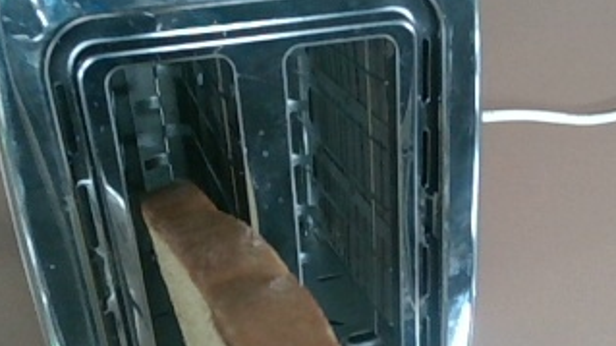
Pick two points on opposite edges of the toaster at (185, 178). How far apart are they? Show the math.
Physical size ≈ 15.2 cm
Edge pixels: (12, 213), (478, 121)
Apparent size = √((478 - 12)² + (213 - 121)²) = 475 px
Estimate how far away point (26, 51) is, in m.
0.201
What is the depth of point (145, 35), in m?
0.208
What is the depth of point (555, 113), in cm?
49.6
